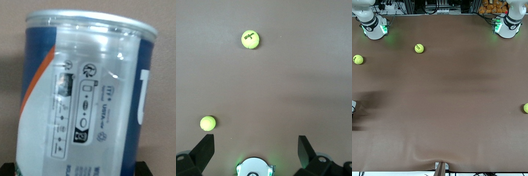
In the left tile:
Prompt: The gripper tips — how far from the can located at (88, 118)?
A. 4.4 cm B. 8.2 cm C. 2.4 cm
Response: B

